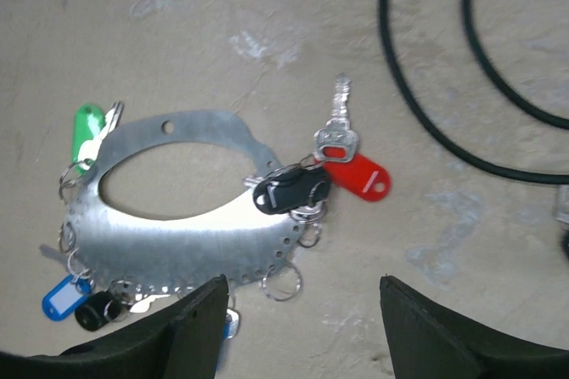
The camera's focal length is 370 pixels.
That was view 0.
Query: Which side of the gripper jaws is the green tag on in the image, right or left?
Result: left
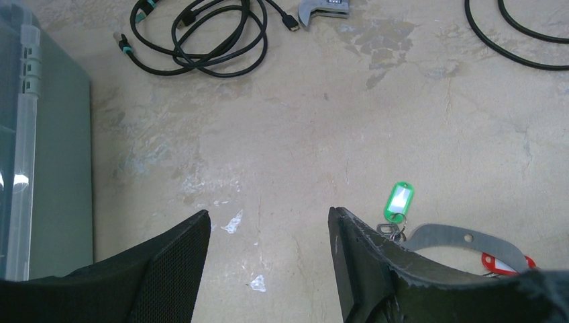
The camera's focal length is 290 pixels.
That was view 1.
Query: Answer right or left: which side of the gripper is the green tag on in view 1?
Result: right
